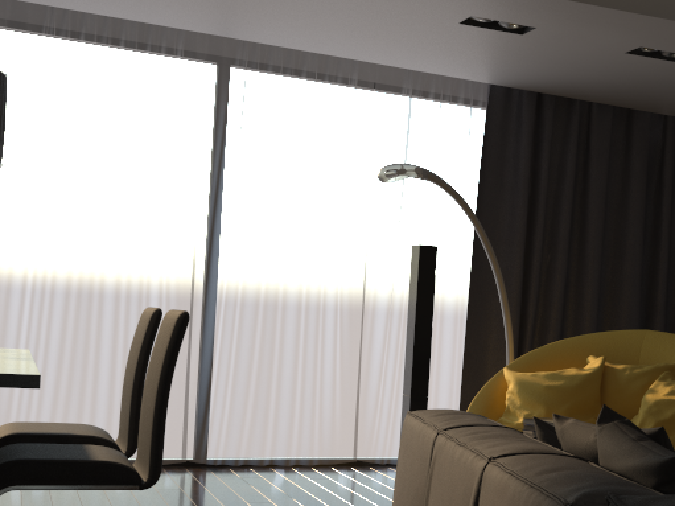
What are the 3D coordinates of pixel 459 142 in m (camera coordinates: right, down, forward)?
(0.82, -0.75, 7.86)

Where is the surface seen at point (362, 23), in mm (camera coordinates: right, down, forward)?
(143, -1190, 6197)

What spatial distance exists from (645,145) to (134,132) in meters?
3.37

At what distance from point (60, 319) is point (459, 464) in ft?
14.2

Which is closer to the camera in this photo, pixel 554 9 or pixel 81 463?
pixel 81 463

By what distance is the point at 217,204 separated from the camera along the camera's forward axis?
7.33 meters

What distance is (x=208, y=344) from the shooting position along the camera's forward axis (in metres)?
7.24

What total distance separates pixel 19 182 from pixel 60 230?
0.34m

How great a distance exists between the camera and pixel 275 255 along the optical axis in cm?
741

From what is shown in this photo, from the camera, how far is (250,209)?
741 centimetres

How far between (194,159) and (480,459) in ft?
15.3

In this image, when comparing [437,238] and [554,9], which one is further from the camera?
[437,238]

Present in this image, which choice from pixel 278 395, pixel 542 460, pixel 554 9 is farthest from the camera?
pixel 278 395

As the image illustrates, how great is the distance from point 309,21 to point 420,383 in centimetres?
255

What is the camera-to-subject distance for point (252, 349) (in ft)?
24.0

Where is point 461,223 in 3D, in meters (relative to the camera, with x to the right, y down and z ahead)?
(0.83, -0.20, 7.81)

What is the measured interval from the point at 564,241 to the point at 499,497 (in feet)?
17.4

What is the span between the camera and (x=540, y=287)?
25.5ft

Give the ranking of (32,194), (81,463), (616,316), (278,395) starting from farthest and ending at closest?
(616,316) → (278,395) → (32,194) → (81,463)

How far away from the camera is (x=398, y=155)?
302 inches

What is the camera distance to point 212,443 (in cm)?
724

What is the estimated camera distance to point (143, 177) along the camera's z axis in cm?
714

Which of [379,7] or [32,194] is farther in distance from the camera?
[32,194]
